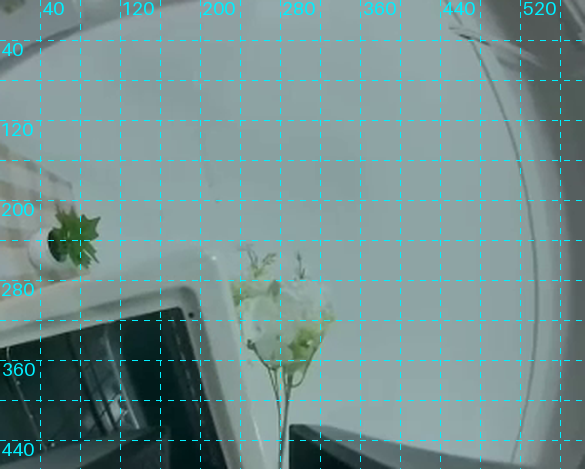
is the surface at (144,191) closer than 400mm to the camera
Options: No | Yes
No
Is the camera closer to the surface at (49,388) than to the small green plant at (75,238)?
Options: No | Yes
Yes
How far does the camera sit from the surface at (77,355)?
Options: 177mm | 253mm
253mm
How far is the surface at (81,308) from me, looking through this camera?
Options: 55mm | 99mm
99mm
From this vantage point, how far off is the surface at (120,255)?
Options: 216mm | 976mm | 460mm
460mm
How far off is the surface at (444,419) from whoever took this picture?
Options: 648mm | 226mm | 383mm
648mm
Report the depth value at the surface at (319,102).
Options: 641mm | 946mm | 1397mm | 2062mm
641mm
